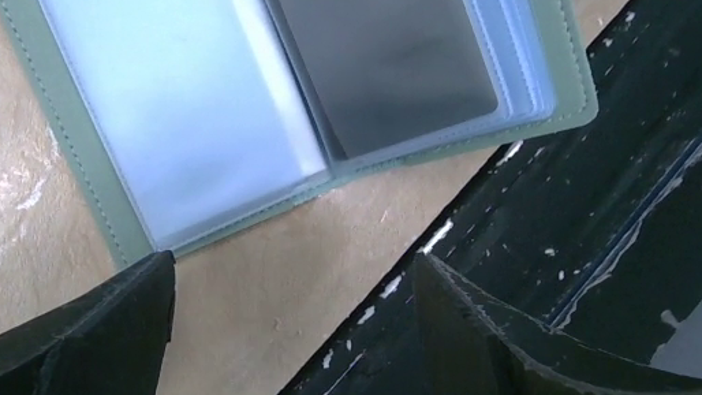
Which way is the wallet near x=245, y=43, left or right of the gripper jaws? Tell me briefly. -> My answer: left.
Along the tool's pointing axis, how far past the tip is the wallet near x=245, y=43? In meters, please. Tell me briefly. -> Around 0.061 m to go.
